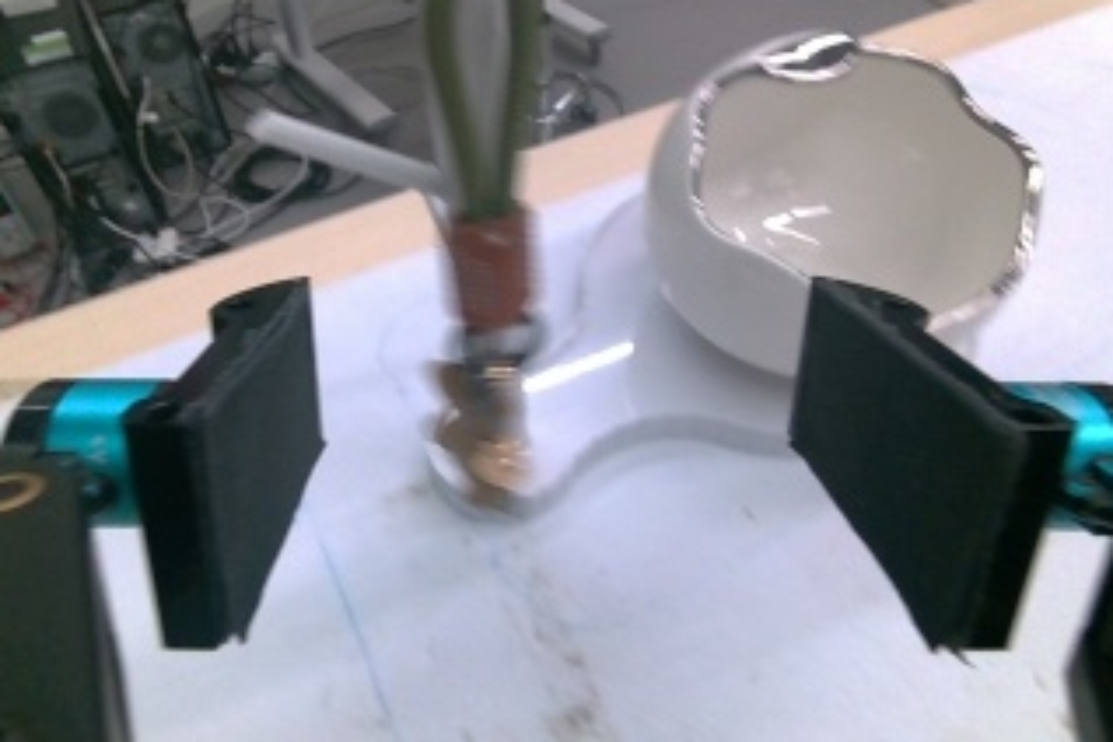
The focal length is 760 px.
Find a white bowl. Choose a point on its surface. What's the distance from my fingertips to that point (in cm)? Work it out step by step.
Where the fingertips would meet: at (555, 372), depth ~ 11.4 cm
White bowl: at (838, 173), depth ~ 33.1 cm
Forward = object depth - fingertip depth = 33.1 - 11.4 = 21.7 cm
Right of the fingertips ~ 14.2 cm
Down from the fingertips ~ -7.3 cm
Straight-line distance = sqrt(forward**2 + right**2 + down**2) = sqrt(21.7**2 + 14.2**2 + (-7.3)**2) = 26.9 cm
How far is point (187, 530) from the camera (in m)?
0.07
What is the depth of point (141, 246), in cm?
134.3
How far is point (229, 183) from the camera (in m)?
1.49
